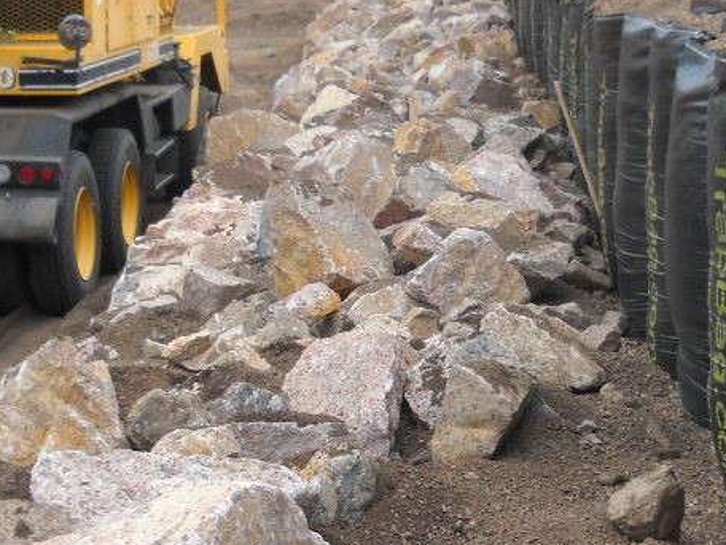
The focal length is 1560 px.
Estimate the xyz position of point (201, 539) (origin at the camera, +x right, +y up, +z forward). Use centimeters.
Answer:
(-41, -67, 390)

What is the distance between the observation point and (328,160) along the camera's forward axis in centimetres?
934

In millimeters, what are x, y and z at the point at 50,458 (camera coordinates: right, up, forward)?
(-954, -567, 4751)

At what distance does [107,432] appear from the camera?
5681 millimetres

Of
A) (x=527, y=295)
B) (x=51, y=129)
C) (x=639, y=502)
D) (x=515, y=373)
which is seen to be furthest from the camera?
(x=51, y=129)

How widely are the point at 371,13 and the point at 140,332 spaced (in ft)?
42.3

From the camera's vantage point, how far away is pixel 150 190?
10873 mm

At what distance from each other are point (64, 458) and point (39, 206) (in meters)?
4.07

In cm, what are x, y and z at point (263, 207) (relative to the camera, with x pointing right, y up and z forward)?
(-54, 35, 853)

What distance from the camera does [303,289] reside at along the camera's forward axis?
291 inches

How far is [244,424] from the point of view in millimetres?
5346

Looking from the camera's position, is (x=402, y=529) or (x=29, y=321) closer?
(x=402, y=529)

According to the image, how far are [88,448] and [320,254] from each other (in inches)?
90.0

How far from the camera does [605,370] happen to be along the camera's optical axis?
6.43 metres

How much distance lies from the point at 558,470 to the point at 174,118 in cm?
658

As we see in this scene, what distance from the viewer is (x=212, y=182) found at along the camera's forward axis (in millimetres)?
10684

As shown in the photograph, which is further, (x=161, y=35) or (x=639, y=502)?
(x=161, y=35)

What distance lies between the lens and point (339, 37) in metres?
18.6

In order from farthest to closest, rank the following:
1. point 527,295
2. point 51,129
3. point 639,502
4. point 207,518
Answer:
point 51,129 → point 527,295 → point 639,502 → point 207,518

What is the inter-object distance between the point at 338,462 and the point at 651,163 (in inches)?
68.4

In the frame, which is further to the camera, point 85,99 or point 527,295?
point 85,99

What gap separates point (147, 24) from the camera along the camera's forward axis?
1069 centimetres

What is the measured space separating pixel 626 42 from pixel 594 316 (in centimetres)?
145
